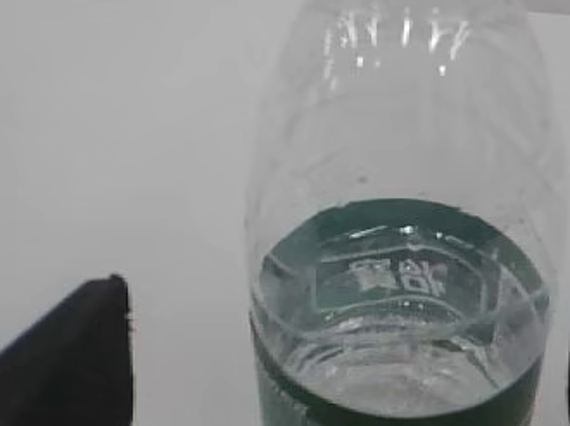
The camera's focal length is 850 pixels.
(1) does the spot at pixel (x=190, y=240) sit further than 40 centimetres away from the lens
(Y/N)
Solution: N
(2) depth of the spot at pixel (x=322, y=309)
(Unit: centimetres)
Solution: 14.8
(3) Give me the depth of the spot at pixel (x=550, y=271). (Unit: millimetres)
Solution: 285
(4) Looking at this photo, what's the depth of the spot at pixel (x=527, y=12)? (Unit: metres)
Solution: 0.433
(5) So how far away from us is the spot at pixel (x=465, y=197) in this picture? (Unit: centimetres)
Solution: 31.8
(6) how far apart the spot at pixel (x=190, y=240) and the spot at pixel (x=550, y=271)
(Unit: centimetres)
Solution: 12.6
